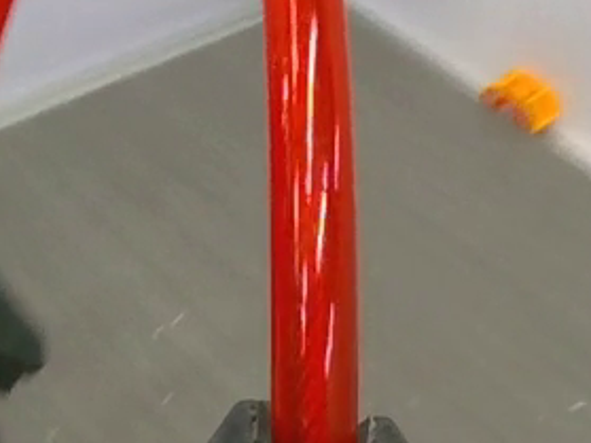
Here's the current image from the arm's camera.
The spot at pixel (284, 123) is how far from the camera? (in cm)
The camera is 12.7 cm from the spot at pixel (284, 123).
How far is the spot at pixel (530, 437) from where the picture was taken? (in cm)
57.0 cm, roughly.
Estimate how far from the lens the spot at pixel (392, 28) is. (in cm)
I'd estimate 90.8 cm.
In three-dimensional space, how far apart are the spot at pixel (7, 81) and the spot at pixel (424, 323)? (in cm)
43.9 cm
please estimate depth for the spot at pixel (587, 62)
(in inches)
The depth is 30.5 in.
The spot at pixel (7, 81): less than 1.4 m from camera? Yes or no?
yes
